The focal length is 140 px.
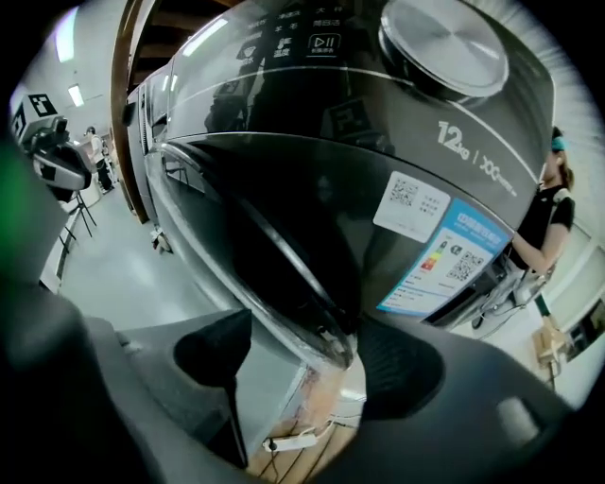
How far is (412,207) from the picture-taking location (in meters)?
0.07

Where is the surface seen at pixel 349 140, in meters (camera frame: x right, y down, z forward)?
(0.026, -0.058, 0.068)

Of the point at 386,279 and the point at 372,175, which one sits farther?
the point at 386,279

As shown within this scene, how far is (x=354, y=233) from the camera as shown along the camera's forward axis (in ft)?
0.32

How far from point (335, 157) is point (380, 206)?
0.133 feet

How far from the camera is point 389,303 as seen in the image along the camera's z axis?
118 millimetres

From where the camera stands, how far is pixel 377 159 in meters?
0.07

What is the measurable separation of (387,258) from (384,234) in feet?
0.07

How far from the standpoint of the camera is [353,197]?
0.09 metres

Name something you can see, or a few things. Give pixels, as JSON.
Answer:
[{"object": "power strip", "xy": [294, 441]}, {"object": "door", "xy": [266, 237]}]

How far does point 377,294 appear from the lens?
0.12 meters

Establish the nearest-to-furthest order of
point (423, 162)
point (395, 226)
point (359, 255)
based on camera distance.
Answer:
point (423, 162), point (395, 226), point (359, 255)

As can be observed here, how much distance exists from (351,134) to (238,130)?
0.281ft

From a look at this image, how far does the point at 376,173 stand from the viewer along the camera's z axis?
0.235 feet

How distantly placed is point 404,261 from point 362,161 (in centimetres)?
7.5

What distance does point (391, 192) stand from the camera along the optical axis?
0.07m

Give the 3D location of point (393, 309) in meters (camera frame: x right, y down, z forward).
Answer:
(0.090, 0.065, 0.121)

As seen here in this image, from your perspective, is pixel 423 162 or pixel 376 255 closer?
pixel 423 162
